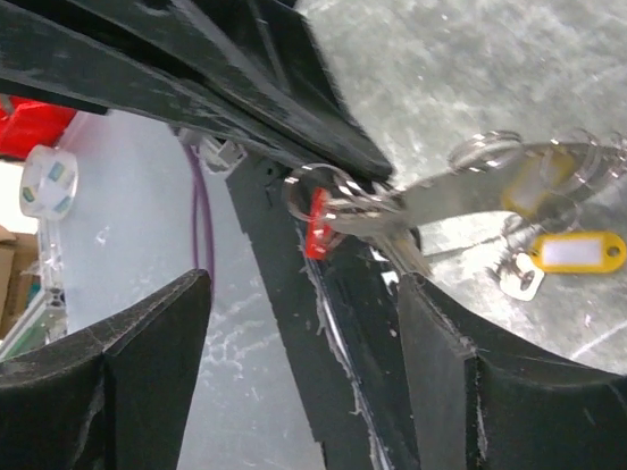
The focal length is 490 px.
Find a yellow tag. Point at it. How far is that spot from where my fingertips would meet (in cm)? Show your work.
Where the fingertips would meet: at (304, 281), depth ~ 14.9 cm
Yellow tag: at (574, 252), depth ~ 26.4 cm
Ahead = object depth - fingertip depth = 26.4 - 14.9 = 11.5 cm
Right of the fingertips ~ 14.0 cm
Down from the fingertips ~ -0.1 cm
Total distance = sqrt(ahead**2 + right**2 + down**2) = sqrt(11.5**2 + 14.0**2 + (-0.1)**2) = 18.1 cm
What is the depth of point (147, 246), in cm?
56.4
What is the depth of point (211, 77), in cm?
13.8
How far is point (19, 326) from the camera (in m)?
0.739
